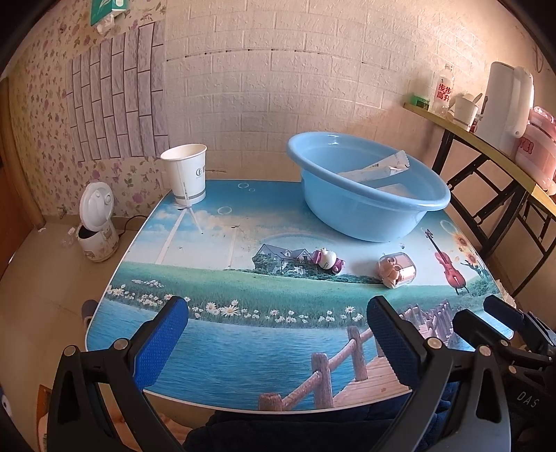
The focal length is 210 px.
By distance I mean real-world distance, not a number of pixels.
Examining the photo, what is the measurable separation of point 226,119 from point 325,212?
2.015ft

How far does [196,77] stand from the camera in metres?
0.560

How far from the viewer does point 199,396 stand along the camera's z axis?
127 mm

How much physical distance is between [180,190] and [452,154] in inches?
35.45

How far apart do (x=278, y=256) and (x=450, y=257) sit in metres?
0.288

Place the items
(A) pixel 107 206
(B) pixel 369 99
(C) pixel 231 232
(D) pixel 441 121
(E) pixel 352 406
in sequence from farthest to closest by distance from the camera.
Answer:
(A) pixel 107 206 > (B) pixel 369 99 > (D) pixel 441 121 > (C) pixel 231 232 > (E) pixel 352 406

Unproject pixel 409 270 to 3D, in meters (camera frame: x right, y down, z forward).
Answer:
(0.151, 0.040, 0.209)

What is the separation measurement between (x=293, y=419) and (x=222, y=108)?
0.825m

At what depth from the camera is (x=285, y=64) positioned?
0.536 meters

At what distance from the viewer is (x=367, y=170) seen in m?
0.262

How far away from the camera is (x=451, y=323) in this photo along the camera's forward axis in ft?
0.587

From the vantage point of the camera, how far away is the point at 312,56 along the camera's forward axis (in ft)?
1.670

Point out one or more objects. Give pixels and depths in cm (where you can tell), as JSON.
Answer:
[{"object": "clear pink case", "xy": [398, 269]}, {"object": "side shelf", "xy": [495, 154]}, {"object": "rice cooker", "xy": [97, 226], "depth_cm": 72.2}, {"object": "light blue basin", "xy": [351, 209], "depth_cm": 23.6}, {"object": "white paper cup", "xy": [185, 174], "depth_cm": 28.4}]

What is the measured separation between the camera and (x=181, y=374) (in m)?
0.139

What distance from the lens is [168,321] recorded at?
0.082 m

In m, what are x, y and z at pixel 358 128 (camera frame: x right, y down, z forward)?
(0.298, -0.394, 0.674)

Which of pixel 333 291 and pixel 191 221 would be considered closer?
pixel 333 291

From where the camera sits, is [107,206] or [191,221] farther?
[107,206]
